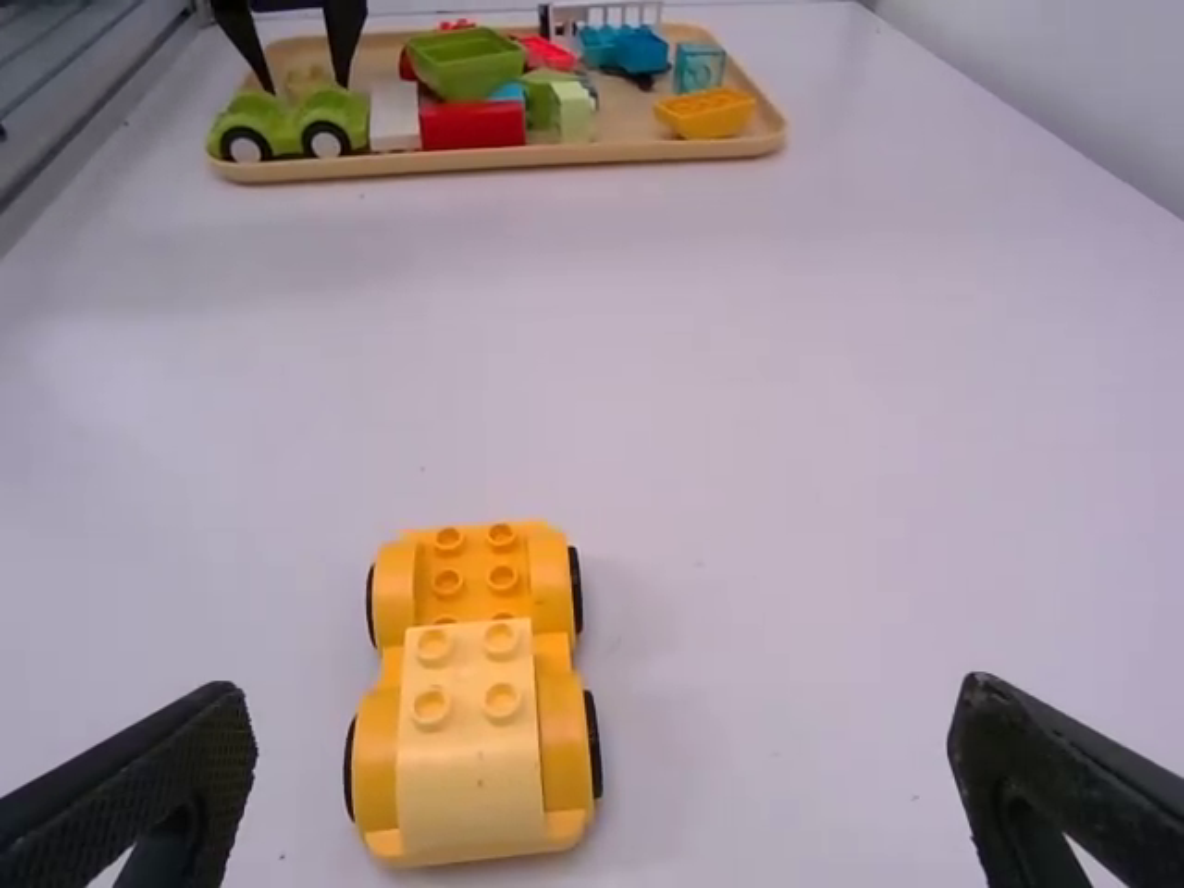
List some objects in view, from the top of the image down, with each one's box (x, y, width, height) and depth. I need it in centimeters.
wooden tray: [209, 24, 579, 159], 50.0 cm
clear blue toy block: [616, 26, 54, 50], 55.1 cm
clear blue toy block: [577, 26, 41, 42], 56.0 cm
green toy bin: [407, 28, 118, 74], 46.5 cm
red toy block: [514, 35, 63, 37], 54.2 cm
clear blue toy block: [673, 43, 54, 51], 53.7 cm
clear blue toy block: [487, 81, 38, 23], 46.6 cm
light green toy block: [549, 81, 47, 61], 46.1 cm
yellow toy bin: [655, 87, 102, 54], 47.1 cm
red toy block: [420, 96, 105, 54], 44.5 cm
yellow toy car: [344, 522, 259, 344], 16.4 cm

